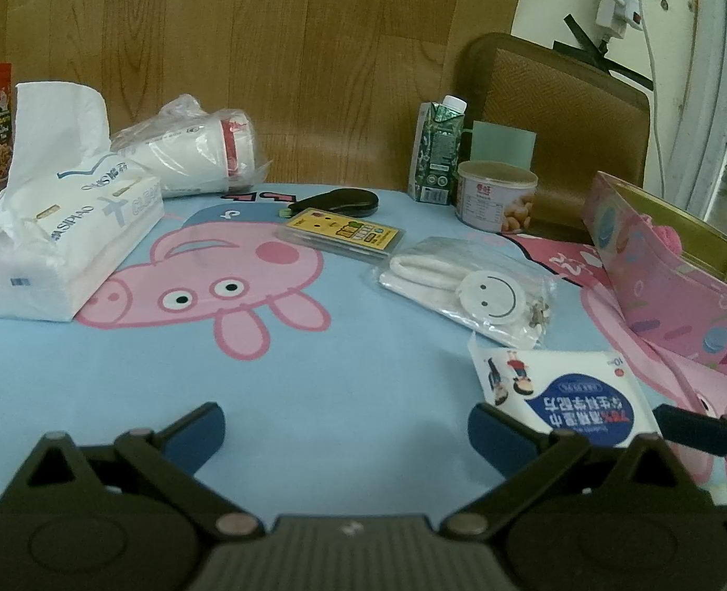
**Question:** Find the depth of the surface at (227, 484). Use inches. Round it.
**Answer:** 5in.

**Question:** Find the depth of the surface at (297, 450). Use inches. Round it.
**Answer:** 6in.

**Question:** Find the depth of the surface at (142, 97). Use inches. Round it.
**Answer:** 15in.

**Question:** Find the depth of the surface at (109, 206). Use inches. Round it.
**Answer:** 8in.

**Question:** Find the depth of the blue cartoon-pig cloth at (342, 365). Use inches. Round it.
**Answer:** 7in.

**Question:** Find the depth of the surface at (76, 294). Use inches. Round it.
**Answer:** 7in.

